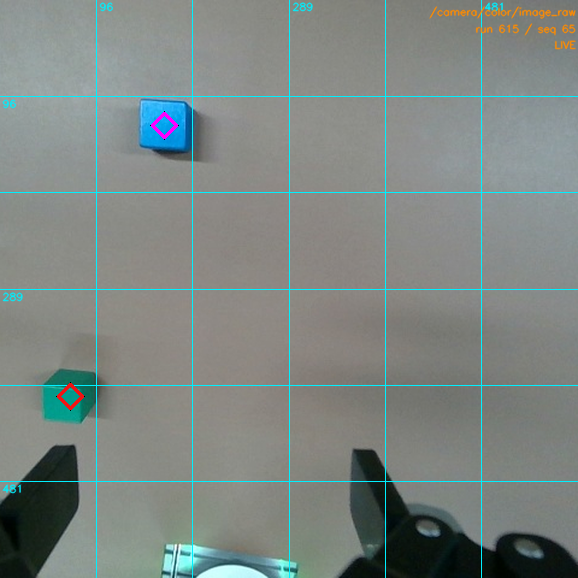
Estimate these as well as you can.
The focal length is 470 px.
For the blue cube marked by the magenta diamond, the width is 2.2 in.
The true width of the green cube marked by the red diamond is 2.6 in.
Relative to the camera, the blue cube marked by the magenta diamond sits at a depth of 19.3 in.
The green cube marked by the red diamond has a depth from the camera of 22.6 in.
